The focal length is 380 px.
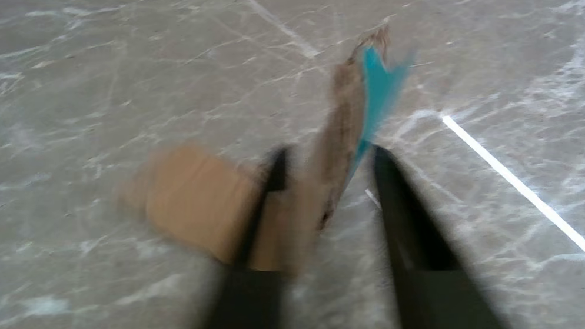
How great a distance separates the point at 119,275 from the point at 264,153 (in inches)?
3.63

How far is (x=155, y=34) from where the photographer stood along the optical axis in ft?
0.931

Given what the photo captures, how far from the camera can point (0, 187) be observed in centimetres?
19.7

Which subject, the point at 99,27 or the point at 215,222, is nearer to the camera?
the point at 215,222

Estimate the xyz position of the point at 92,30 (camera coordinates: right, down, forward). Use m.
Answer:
(-0.147, -0.099, 0.286)

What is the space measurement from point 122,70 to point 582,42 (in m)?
0.327

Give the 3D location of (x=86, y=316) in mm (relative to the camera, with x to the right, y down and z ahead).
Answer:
(-84, 62, 156)

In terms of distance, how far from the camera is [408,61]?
0.264 metres

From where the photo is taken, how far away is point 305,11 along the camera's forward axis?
305mm

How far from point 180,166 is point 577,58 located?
0.278 m

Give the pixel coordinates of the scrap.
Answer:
(349, 113)

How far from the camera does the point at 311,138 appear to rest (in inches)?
8.60

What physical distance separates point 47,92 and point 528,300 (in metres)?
0.285

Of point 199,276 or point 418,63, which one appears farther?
point 418,63

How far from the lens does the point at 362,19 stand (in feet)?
0.978

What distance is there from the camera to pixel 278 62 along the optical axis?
0.863 feet

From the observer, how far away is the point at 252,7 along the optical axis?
0.309m
